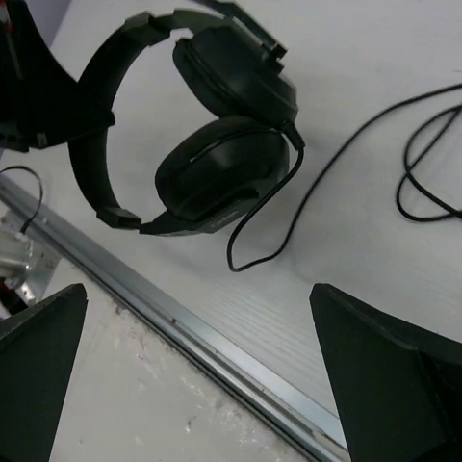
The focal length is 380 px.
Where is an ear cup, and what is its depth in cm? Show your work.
Pixel: (219, 64)
Edges: (195, 35), (276, 126)
Size in the image = √((276 − 195)² + (126 − 35)²) = 122 px
Actual size ≈ 7.5 cm
Distance from the camera = focal length × actual size ÷ size in the image = 380 × 7.5 ÷ 122 = 23.4 cm
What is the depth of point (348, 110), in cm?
32.6
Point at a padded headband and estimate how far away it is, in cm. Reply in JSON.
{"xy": [142, 31], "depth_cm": 29.0}
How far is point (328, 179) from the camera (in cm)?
32.1
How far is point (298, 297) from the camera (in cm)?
31.1
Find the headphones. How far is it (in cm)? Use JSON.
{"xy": [228, 168], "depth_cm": 21.9}
